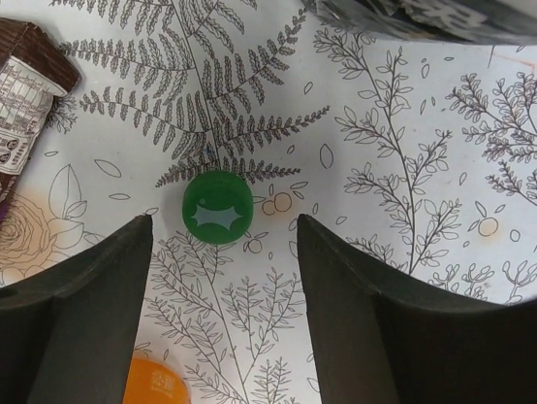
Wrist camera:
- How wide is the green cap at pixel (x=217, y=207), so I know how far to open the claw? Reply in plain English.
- It's about 1.1 inches across.
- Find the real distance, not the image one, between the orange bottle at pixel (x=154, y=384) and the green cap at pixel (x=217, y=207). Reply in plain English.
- It comes to 3.6 inches.
